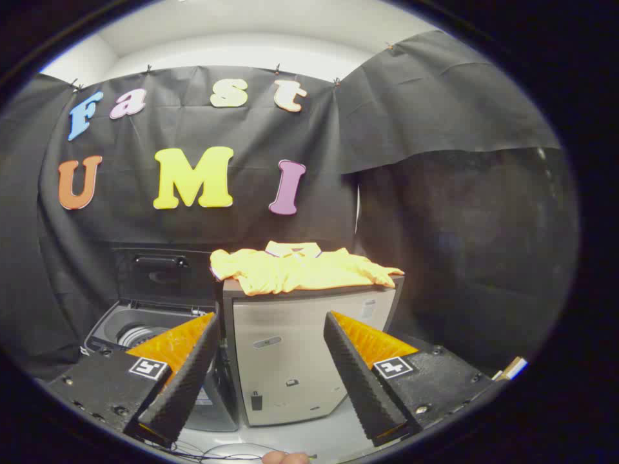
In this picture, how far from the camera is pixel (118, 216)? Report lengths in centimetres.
Approximately 63.4 cm.

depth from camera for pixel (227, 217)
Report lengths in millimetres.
Approximately 841 mm.

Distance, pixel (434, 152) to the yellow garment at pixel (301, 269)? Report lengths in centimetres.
Approximately 69.1 cm.

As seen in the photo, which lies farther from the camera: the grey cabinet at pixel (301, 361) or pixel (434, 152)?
Pixel (434, 152).

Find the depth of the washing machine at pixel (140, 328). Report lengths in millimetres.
Approximately 433 mm.

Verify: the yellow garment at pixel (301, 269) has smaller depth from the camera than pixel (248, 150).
Yes.

